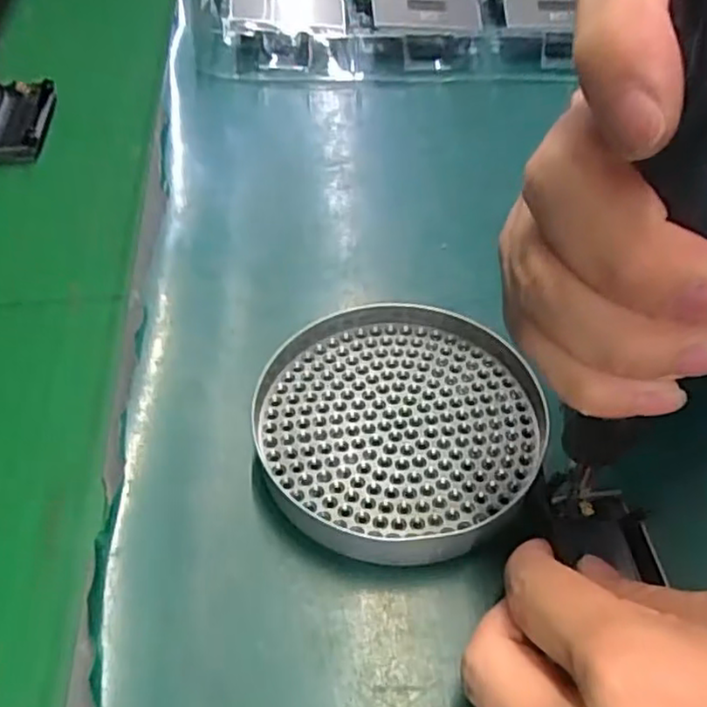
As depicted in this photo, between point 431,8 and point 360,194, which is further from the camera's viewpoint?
point 431,8

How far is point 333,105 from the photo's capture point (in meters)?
0.455

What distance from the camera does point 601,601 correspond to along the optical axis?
6.62 inches

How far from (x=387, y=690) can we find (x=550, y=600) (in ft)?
0.241

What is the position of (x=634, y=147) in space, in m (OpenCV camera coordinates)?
(0.058, -0.042, 0.141)

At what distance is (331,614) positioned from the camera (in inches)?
9.09

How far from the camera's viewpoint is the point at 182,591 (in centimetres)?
23.4

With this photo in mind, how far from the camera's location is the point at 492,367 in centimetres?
29.3

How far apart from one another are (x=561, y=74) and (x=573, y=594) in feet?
1.342

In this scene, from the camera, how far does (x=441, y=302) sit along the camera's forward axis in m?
0.341

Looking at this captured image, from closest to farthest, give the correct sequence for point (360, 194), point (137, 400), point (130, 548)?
point (130, 548), point (137, 400), point (360, 194)

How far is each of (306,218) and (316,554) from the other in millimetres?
203

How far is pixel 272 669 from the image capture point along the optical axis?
0.219 m

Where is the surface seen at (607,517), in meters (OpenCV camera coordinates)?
(0.095, 0.061, 0.245)

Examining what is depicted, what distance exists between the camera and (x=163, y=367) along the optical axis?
0.302 m

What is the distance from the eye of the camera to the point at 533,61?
48.3 cm

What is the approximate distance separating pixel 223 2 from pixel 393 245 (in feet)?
0.889

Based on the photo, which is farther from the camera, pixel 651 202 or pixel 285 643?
pixel 285 643

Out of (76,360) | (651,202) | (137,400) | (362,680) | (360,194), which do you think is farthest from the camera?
(360,194)

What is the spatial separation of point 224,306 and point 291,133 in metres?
0.156

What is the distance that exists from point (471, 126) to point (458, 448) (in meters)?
0.263

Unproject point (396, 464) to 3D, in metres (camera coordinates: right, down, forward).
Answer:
(0.017, 0.043, 0.260)

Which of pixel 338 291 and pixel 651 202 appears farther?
pixel 338 291
